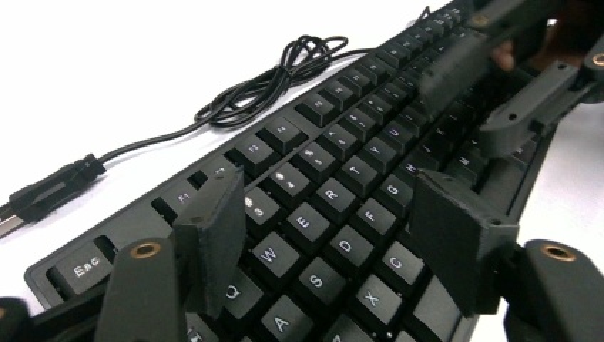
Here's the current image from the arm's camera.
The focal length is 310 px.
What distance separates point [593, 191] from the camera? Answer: 18.8 cm
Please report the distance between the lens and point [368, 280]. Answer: 11.3 cm
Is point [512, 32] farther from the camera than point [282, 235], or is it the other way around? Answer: Point [512, 32]
